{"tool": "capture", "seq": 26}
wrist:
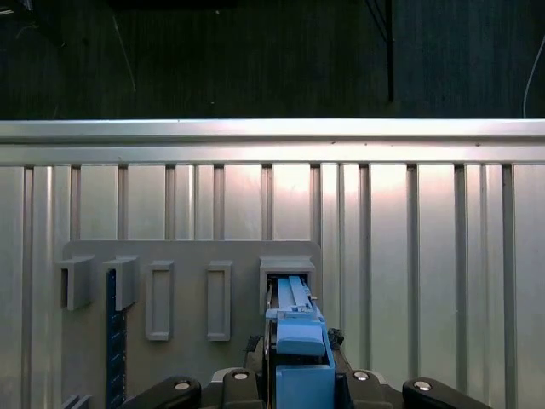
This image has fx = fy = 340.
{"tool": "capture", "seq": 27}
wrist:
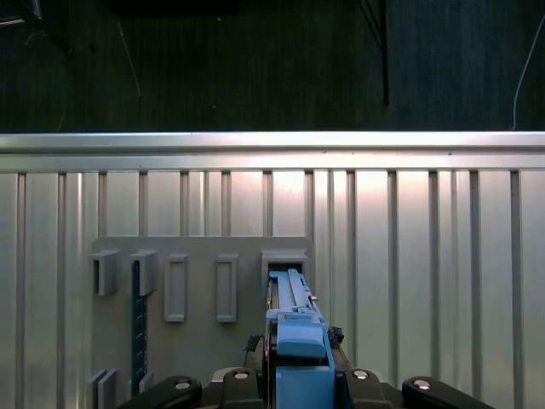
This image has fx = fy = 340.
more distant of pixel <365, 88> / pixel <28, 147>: Pixel <365, 88>
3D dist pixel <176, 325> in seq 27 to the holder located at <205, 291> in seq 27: 0.042 m
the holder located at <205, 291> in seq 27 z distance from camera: 0.308 m
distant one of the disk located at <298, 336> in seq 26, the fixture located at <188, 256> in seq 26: The fixture
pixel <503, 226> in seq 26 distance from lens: 0.277 m
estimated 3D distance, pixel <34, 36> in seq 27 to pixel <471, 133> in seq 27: 1.405 m
